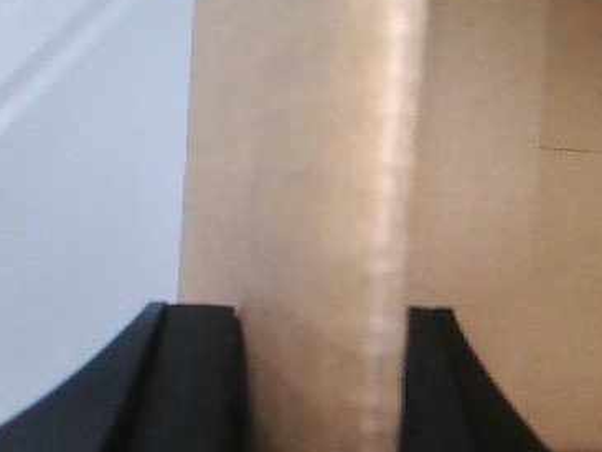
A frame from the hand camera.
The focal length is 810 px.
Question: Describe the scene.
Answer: A blurry tan surface with a paler vertical edge fills the middle of the view, very close to the camera, with more tan surface to its right. A pale bluish-grey area lies to the left, crossed by a lighter diagonal streak near the top. Two dark gripper fingers reach in from the bottom, one on each side of the pale edge.

Question: Compute the depth of the point at (485, 451) in camera coordinates. (in cm)
Answer: 8.1 centimeters

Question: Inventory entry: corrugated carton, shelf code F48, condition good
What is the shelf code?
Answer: The shelf code is F48.

Question: Which of the two, the point at (254, 423) or the point at (404, 162), is further from the camera?
Answer: the point at (254, 423)

Question: whats closer to the camera the spot at (304, 66) or the point at (561, 446)
Answer: the spot at (304, 66)

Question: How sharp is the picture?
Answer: Blurry, especially up close

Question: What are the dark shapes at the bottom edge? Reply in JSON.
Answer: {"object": "gripper fingers"}

Question: Which one is more distant from the lens: the point at (347, 281) or the point at (243, 137)?
Answer: the point at (243, 137)

